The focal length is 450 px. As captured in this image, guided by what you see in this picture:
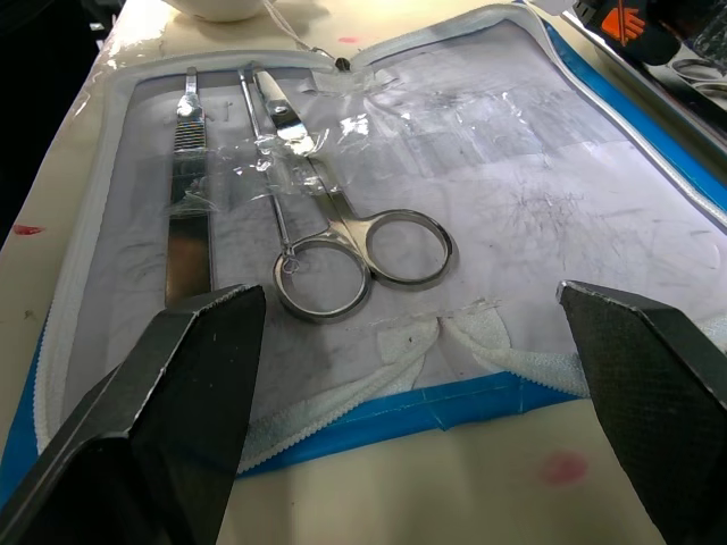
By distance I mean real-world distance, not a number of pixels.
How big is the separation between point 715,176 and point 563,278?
0.07m

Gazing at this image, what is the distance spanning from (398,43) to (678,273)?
138mm

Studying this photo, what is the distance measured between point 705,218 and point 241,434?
13.1 cm

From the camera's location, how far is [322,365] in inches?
3.64

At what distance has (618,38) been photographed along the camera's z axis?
0.20 metres

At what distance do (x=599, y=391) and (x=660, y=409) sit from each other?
0.064 feet

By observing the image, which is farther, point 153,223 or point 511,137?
point 511,137

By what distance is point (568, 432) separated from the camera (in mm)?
84

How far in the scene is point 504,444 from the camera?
3.30 inches

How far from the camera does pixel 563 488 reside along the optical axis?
78 millimetres

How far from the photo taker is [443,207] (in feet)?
0.41

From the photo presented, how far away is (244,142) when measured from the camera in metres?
0.14

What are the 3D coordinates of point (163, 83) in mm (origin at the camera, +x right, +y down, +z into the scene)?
(-81, -75, 177)

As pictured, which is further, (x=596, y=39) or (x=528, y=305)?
(x=596, y=39)

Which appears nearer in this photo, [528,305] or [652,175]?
[528,305]

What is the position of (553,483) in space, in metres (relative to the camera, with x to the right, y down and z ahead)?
(0.034, 0.038, 0.079)

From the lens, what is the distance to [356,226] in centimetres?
11.9
